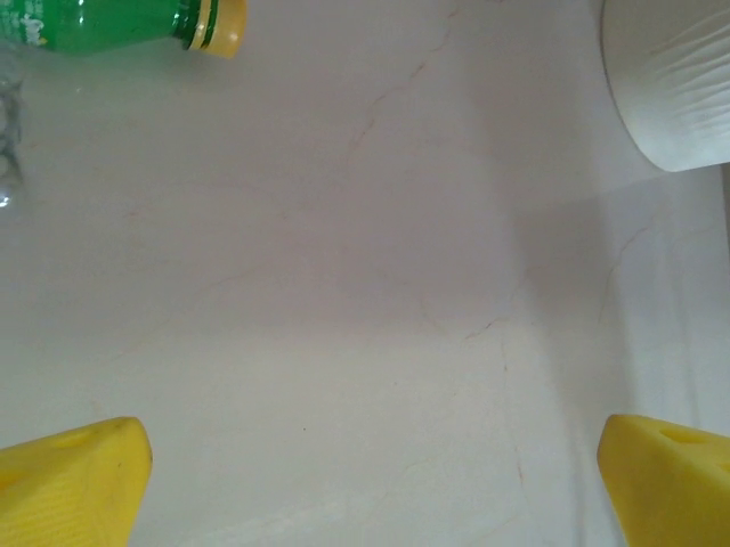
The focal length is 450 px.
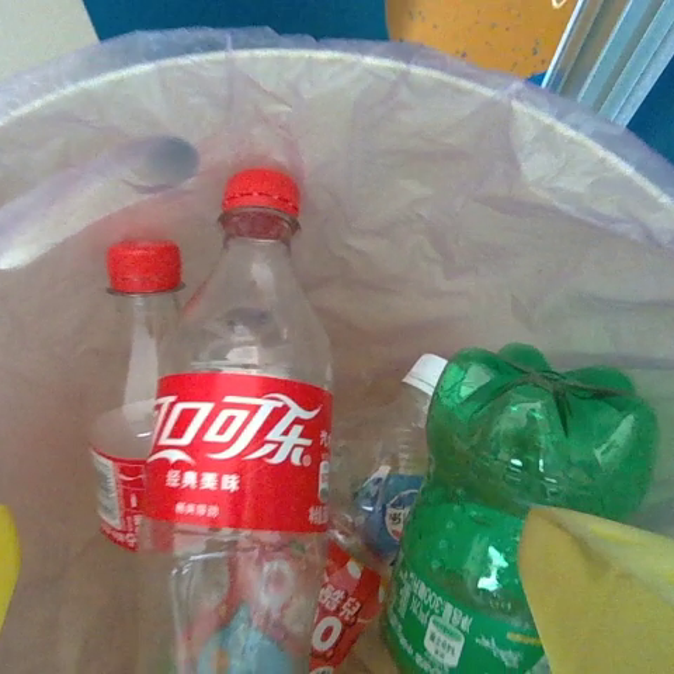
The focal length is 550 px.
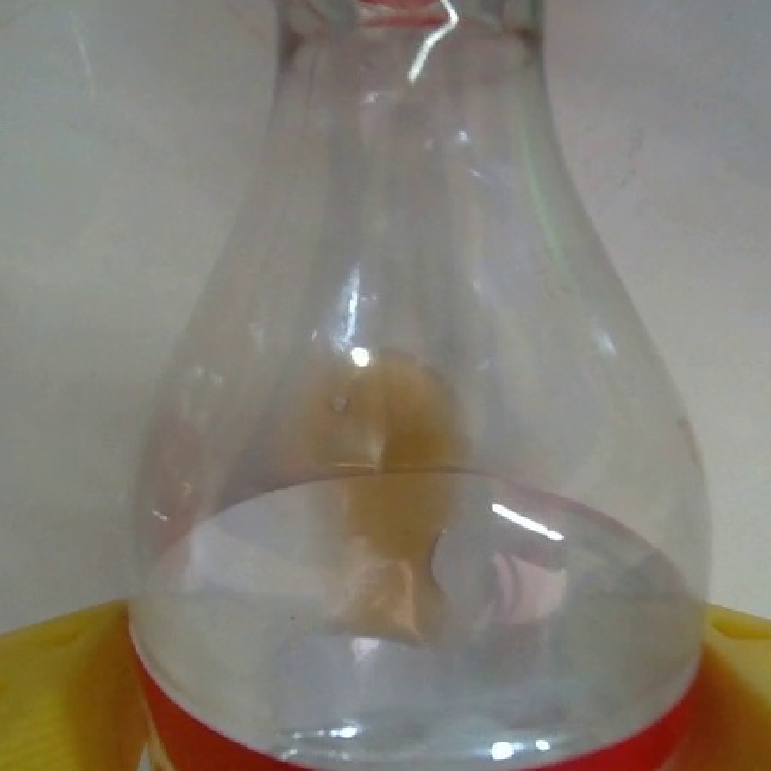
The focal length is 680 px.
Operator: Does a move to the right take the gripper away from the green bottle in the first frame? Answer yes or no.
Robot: yes
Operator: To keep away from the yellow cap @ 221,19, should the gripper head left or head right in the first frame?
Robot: right
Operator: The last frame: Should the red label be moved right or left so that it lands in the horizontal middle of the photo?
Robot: right
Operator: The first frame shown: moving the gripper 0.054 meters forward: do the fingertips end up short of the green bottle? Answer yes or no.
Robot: yes
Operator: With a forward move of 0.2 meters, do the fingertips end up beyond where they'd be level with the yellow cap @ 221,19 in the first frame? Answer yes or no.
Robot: yes
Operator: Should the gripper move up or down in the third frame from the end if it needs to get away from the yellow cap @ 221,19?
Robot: down
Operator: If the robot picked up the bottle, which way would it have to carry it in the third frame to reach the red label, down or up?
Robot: down
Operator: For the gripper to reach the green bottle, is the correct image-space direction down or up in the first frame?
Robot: up
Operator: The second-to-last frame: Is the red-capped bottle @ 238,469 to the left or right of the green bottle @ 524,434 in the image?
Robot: left
